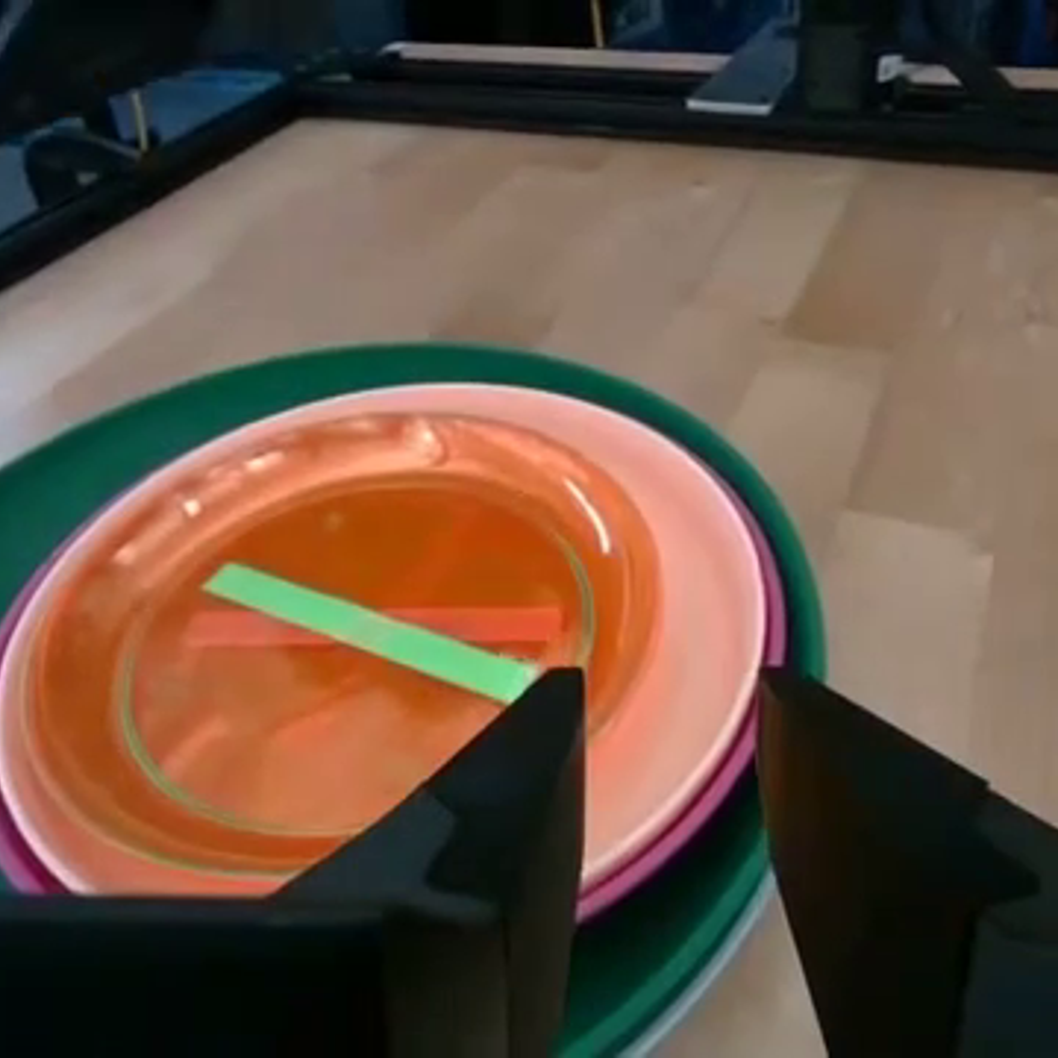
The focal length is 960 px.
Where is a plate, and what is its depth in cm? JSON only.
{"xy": [442, 518], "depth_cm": 27.3}
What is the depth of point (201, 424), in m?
0.305
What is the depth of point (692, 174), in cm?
53.0
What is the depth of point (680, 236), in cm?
47.3
